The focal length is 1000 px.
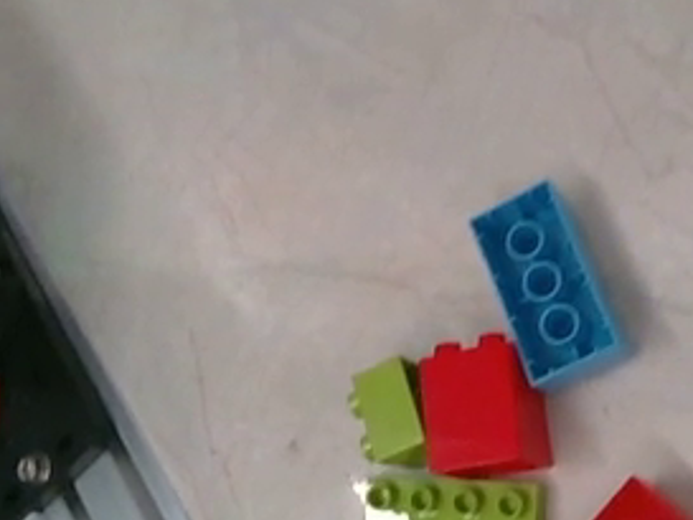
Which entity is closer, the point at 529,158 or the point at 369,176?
the point at 529,158

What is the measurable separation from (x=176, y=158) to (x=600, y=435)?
0.23 meters

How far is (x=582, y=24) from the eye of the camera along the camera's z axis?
368 millimetres

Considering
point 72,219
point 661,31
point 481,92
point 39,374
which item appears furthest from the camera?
point 72,219

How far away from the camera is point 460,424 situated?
31.4 centimetres

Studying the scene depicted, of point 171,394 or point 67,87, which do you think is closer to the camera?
point 171,394

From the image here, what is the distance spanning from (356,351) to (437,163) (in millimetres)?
78

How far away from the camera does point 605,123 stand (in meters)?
0.35

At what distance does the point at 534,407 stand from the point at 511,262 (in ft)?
0.16

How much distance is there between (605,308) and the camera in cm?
30.9

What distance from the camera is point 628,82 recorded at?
13.85 inches

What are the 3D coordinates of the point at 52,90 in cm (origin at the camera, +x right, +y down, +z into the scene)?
(-14.2, -8.2, 50.4)

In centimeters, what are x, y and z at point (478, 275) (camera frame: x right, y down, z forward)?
(4.8, 0.6, 36.0)

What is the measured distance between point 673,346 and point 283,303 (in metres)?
0.16

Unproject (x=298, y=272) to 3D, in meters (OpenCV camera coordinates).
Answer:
(-0.018, 0.005, 0.401)

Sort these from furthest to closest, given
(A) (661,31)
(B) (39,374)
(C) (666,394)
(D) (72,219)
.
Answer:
(D) (72,219) > (B) (39,374) > (A) (661,31) > (C) (666,394)

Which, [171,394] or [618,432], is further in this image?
[171,394]

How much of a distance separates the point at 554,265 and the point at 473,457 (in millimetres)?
68

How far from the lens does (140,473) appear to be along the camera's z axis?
1.355ft

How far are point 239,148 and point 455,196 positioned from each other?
107 millimetres

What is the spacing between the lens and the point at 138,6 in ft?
1.61

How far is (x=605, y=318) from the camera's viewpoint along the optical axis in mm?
320

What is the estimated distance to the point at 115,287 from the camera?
1.470ft
